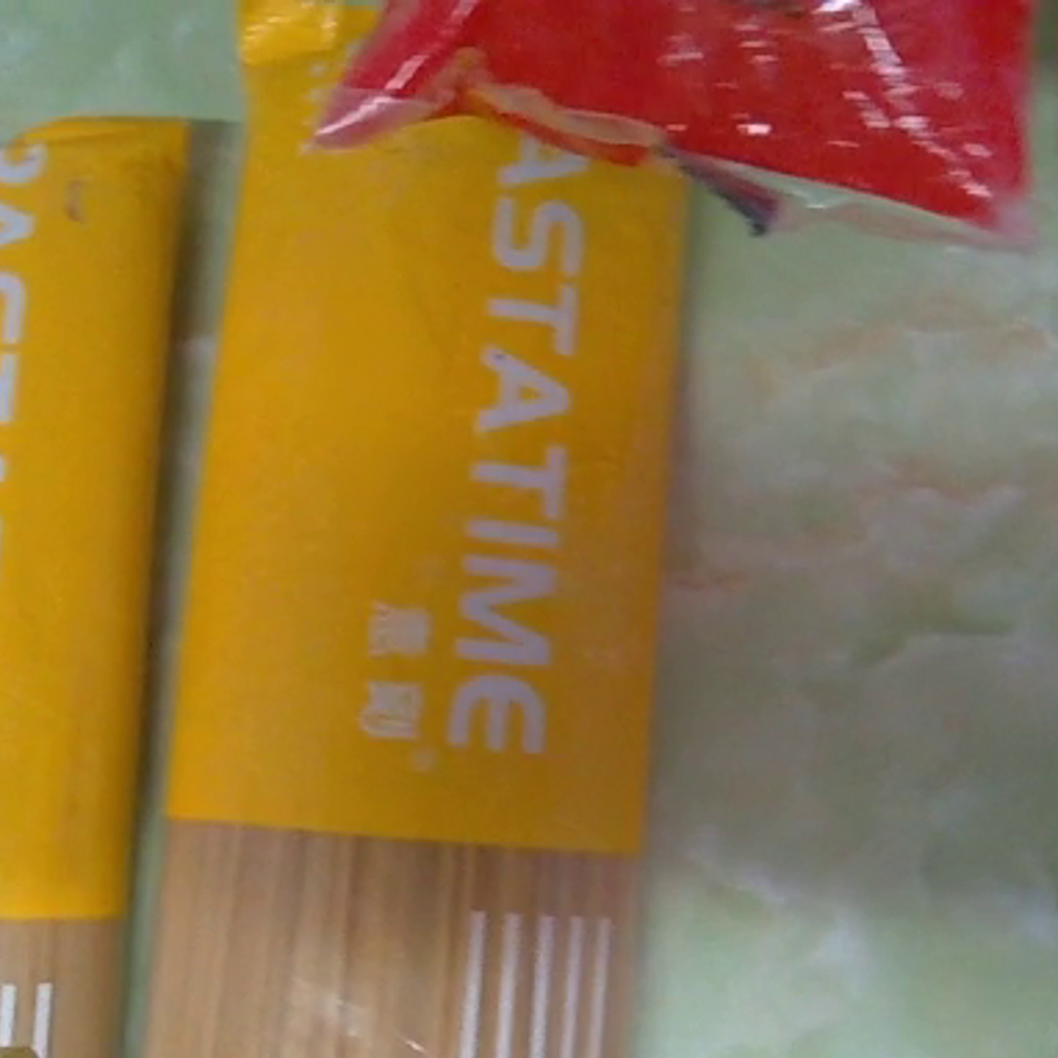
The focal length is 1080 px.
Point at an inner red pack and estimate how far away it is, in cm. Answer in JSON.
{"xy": [884, 98], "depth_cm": 12.5}
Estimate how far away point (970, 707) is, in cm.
20.0
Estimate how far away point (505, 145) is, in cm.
19.1
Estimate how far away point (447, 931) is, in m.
0.173
